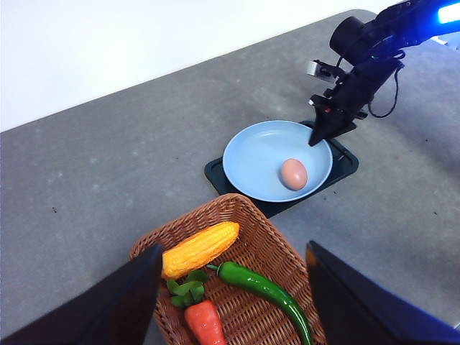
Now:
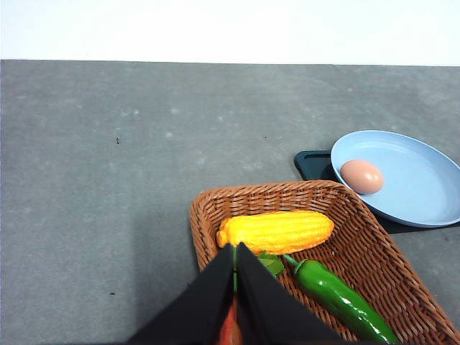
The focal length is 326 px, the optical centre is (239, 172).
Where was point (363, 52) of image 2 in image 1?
[242, 36]
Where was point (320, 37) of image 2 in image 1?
[199, 38]
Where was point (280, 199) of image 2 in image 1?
[196, 222]
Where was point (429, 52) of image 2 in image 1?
[299, 15]
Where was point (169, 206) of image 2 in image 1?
[117, 253]
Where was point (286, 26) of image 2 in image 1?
[165, 40]
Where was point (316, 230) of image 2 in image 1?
[225, 238]
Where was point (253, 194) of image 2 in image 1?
[174, 228]
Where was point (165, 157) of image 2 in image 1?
[99, 209]
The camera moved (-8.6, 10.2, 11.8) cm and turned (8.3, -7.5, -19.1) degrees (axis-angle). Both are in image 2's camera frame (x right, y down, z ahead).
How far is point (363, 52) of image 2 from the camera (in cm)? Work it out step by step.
In image 1: (242, 36)
Lens distortion: small
Corrected for the turn = (242, 36) rotated by (-8.3, 7.5, 19.1) degrees = (319, 101)
Parallax in y = 101 - 52 = 49 px
Pixels from centre = 101 - 172 = -71 px
Depth = (focal length × move down - pixels from centre × move ahead) / parallax = (326 × 10.2 - (-71) × 11.8) / 49 = (3325.2 - (-837.8)) / 49 = 4163 / 49 = 85.0 cm
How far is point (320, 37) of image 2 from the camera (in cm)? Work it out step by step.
In image 1: (199, 38)
Lens distortion: small
Corrected for the turn = (199, 38) rotated by (-8.3, 7.5, 19.1) degrees = (278, 91)
Parallax in y = 91 - 37 = 54 px
Pixels from centre = 91 - 172 = -81 px
Depth = (focal length × move down - pixels from centre × move ahead) / parallax = (326 × 10.2 - (-81) × 11.8) / 54 = (3325.2 - (-955.8)) / 54 = 4281 / 54 = 79.3 cm
